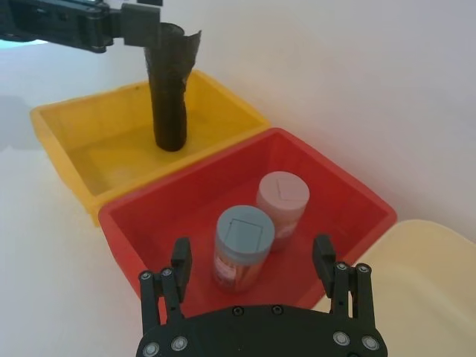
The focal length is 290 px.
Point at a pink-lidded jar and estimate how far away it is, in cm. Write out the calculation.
Location: (283, 196)
Endpoints: (256, 199), (299, 220)
Apparent span = √((299 − 256)² + (220 − 199)²) = 48 px
True span ≈ 4.7 cm
Depth = focal length × true span ÷ apparent span = 290 × 4.7 ÷ 48 = 28.4 cm
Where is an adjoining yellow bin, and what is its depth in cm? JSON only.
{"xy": [97, 137], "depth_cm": 40.5}
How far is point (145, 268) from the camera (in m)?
0.225
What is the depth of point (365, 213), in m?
0.317
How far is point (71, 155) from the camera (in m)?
0.385
